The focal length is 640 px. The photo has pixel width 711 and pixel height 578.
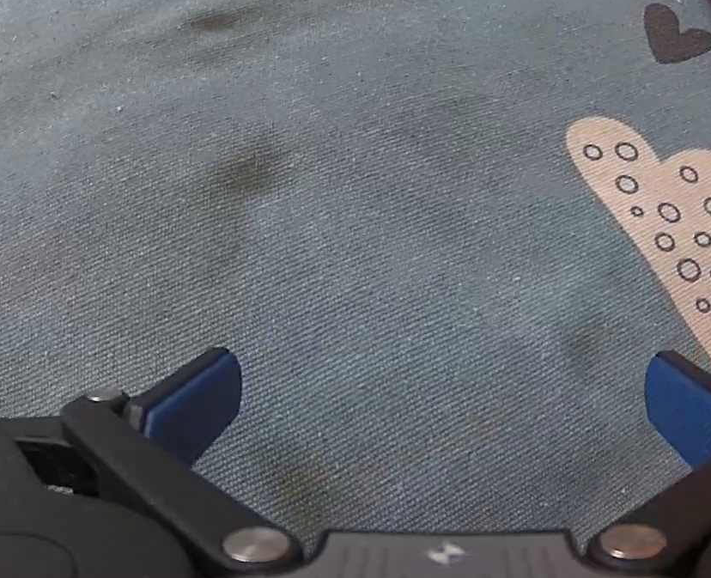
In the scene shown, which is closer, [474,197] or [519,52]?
[474,197]

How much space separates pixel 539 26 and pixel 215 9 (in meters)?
0.128

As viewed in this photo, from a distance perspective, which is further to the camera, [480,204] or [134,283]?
[480,204]

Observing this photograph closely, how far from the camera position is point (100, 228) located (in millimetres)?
183

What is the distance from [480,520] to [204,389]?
0.084 metres

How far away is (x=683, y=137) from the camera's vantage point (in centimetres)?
22.0

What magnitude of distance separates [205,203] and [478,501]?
0.383 feet

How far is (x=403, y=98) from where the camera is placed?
0.696ft

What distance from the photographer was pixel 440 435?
17.1cm

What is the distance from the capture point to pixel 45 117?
195 millimetres

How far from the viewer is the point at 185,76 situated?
207 millimetres

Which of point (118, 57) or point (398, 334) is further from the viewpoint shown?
point (118, 57)

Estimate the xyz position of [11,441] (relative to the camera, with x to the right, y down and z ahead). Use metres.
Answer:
(-0.052, 0.024, 0.084)

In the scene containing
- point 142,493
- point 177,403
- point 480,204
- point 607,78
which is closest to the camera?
point 142,493

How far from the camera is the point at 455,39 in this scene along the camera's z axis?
8.89 inches

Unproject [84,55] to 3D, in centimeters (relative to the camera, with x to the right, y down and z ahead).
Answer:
(-10.1, -8.0, 20.6)

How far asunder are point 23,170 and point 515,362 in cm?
16.6

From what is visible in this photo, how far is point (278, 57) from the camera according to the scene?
21.5 cm

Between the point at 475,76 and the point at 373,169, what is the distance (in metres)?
0.058

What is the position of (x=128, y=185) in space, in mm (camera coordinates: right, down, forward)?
(-71, -30, 189)

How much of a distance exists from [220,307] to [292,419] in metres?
0.037

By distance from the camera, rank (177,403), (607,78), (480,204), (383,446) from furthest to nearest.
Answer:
1. (607,78)
2. (480,204)
3. (383,446)
4. (177,403)

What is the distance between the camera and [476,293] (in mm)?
189
